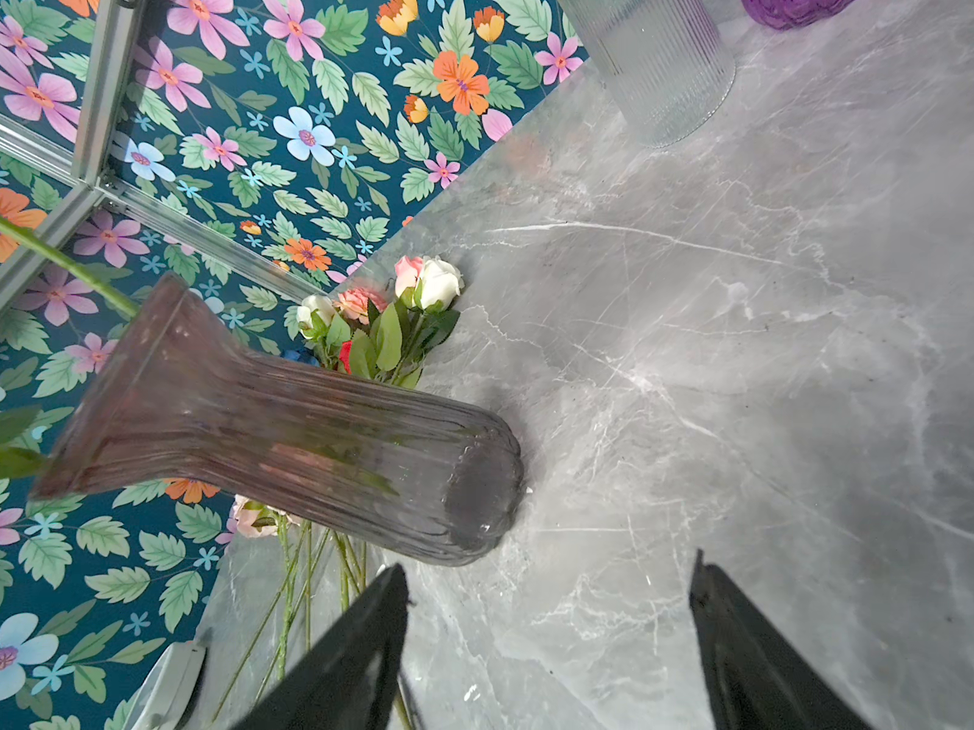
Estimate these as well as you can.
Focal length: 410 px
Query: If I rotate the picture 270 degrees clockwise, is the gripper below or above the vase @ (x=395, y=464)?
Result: Above
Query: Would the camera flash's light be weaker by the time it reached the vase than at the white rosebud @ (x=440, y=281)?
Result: No
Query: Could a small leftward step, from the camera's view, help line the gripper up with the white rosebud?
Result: Yes
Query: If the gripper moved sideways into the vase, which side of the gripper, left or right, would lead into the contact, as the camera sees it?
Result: Left
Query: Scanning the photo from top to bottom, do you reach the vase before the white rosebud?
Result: No
